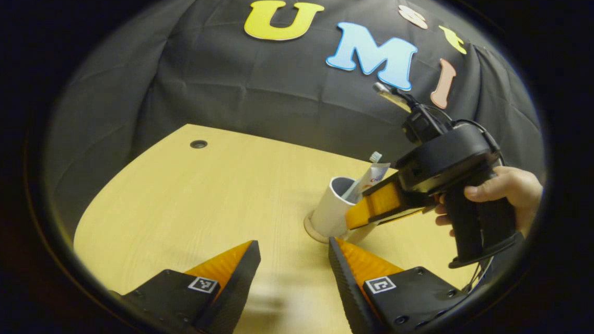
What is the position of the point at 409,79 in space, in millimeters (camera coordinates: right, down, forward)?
(566, -503, 586)

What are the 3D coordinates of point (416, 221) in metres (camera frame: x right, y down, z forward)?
(0.396, 0.202, 0.423)

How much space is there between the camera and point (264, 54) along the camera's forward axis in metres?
0.58

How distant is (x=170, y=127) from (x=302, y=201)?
90.4 centimetres

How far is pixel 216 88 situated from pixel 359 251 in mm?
872

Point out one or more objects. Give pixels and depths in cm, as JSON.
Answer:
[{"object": "coaster", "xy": [314, 232], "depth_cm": 31.7}]

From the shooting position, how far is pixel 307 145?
0.83 meters

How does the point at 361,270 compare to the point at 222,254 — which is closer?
the point at 361,270

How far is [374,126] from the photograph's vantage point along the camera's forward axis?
748 mm

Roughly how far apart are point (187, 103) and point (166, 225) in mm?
759

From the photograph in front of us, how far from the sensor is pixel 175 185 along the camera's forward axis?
1.064 ft

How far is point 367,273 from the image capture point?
8.0 cm

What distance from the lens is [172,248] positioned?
0.639 ft

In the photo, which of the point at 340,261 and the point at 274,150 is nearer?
the point at 340,261

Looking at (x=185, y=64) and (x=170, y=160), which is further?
(x=185, y=64)

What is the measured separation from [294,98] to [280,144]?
0.850 ft

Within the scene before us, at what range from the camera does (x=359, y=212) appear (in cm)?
21.1

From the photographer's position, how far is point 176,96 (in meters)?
0.65
